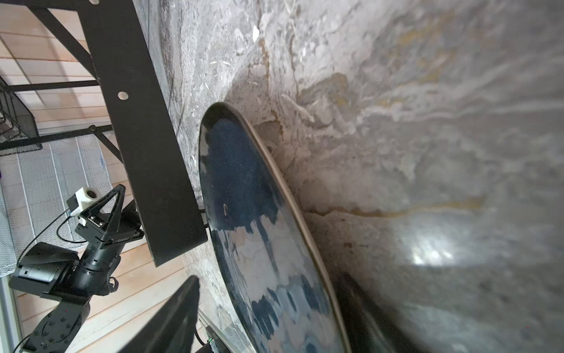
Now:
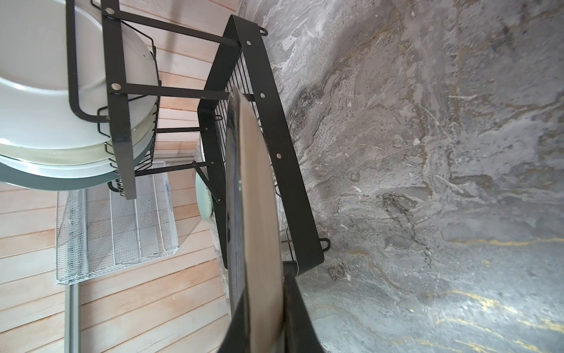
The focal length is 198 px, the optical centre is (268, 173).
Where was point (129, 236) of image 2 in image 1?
[57, 222]
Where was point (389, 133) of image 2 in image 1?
[229, 30]
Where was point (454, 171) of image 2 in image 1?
[300, 80]
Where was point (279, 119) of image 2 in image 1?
[129, 44]
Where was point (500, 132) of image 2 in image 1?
out of view
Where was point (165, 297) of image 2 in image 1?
[120, 276]
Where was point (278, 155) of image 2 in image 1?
[123, 99]
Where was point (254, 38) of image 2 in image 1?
out of view
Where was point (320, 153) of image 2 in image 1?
[191, 91]
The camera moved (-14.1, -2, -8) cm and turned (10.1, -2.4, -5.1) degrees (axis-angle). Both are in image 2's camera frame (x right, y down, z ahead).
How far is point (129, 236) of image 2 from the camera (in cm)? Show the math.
Same point in image 1: (57, 222)
Lens distortion: small
With the camera's turn undone = (57, 222) rotated by (-10.1, 2.4, 5.1) degrees = (59, 239)
Disparity in x = 59 - 129 = -70 px
Pixels from centre = 59 - 268 = -209 px
Depth = (focal length * move right - pixels from centre * move ahead) / disparity = (198 * (-14.1) - (-209) * (-8)) / (-70) = (-2791.8 - 1672) / (-70) = -4463.8 / (-70) = 63.8 cm
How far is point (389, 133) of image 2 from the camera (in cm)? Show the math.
Same point in image 1: (229, 30)
Lens distortion: small, but non-square pixels can throw off triangulation
Depth by eye ≈ 21.1 cm
